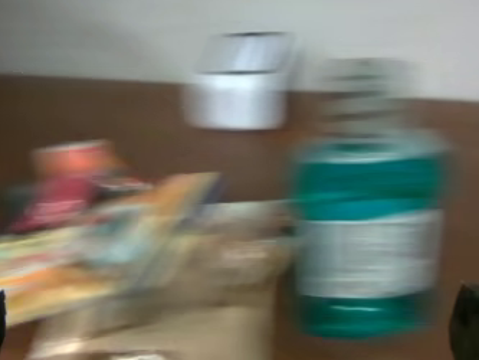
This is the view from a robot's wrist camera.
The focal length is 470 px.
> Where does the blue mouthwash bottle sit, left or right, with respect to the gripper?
right
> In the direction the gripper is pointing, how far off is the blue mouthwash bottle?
about 134mm
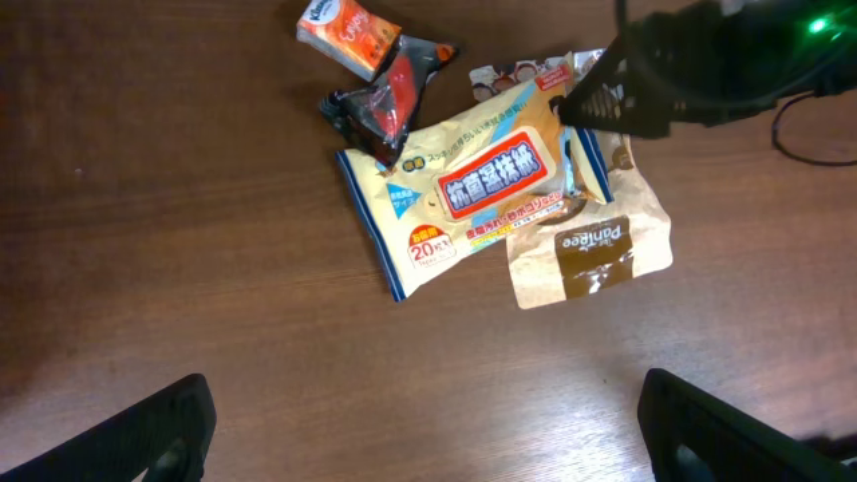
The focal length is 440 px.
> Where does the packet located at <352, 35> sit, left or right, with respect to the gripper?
left
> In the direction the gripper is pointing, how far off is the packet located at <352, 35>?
about 326mm
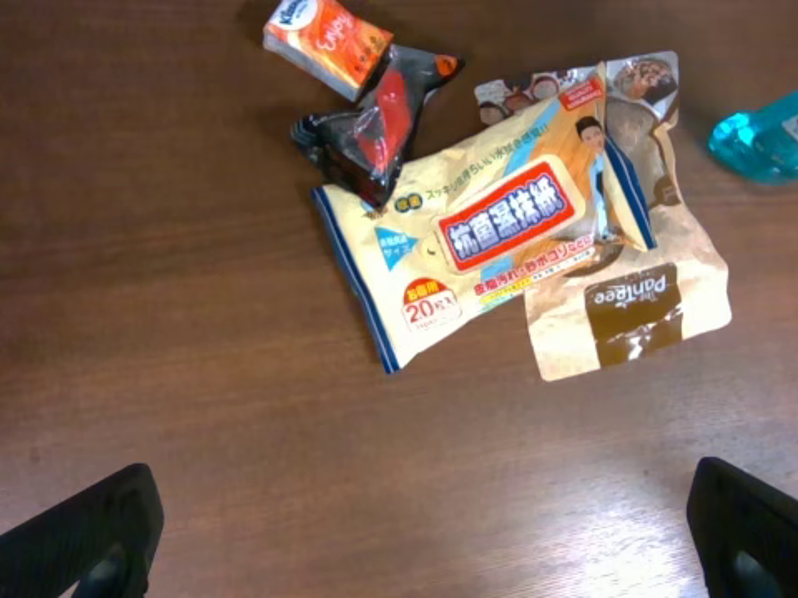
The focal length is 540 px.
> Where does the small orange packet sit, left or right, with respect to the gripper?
left
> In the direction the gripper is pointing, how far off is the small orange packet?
about 326mm
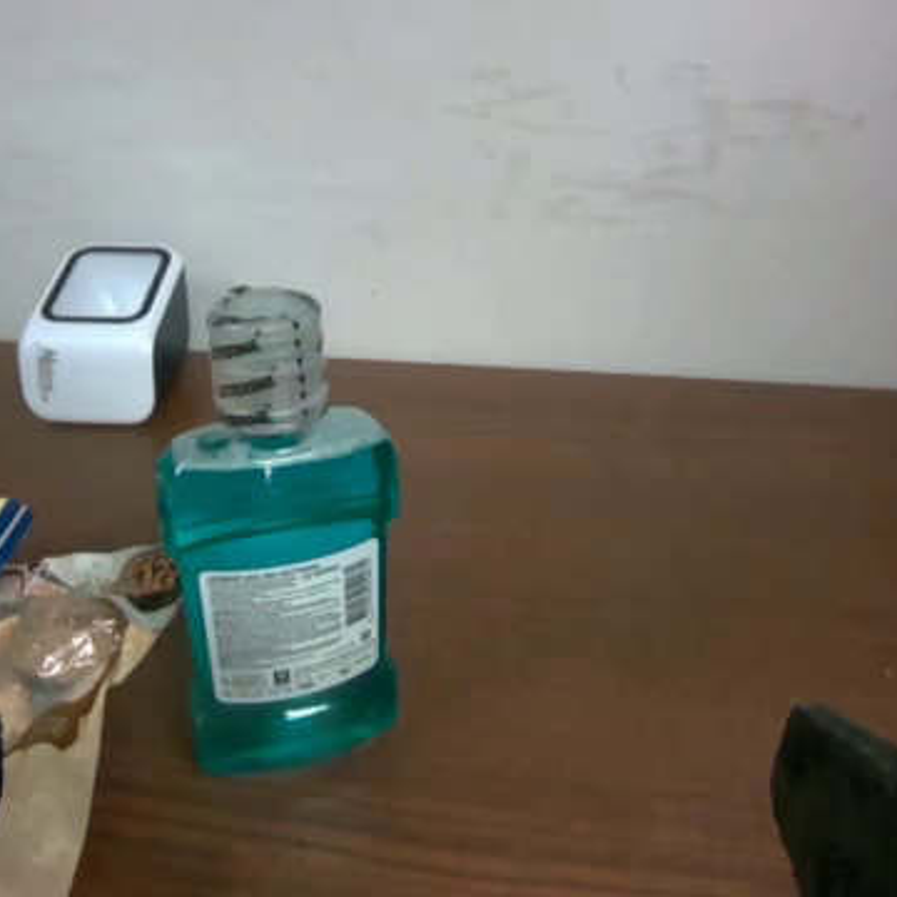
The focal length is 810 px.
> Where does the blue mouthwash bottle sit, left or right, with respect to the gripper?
left
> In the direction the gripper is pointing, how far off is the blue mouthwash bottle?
about 141mm
